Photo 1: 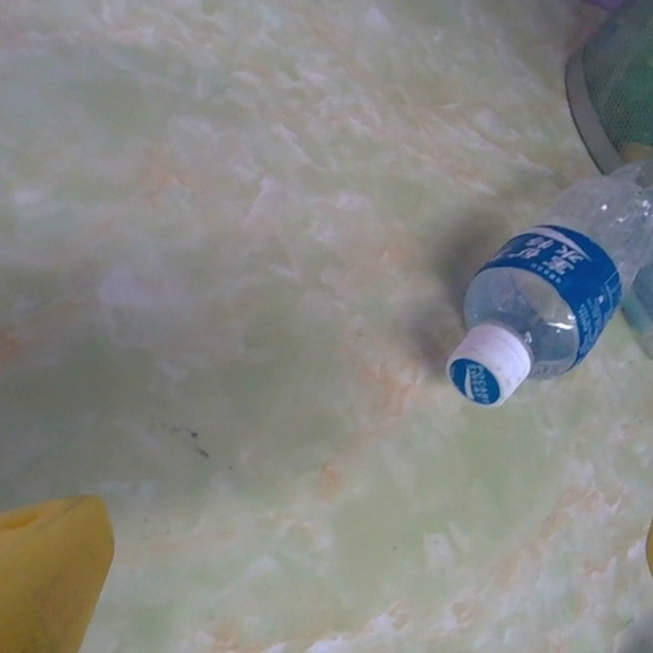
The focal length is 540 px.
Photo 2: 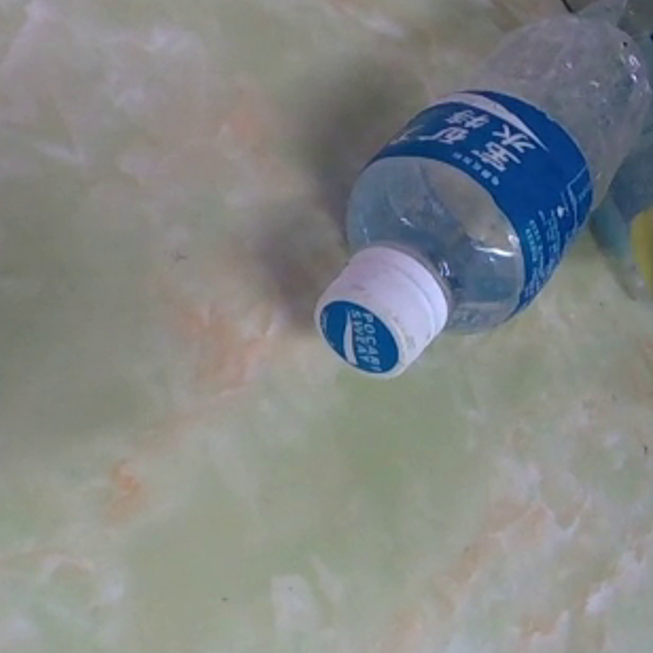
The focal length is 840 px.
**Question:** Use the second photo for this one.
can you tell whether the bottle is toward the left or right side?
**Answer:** Right

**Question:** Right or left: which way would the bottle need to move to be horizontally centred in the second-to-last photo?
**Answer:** Left

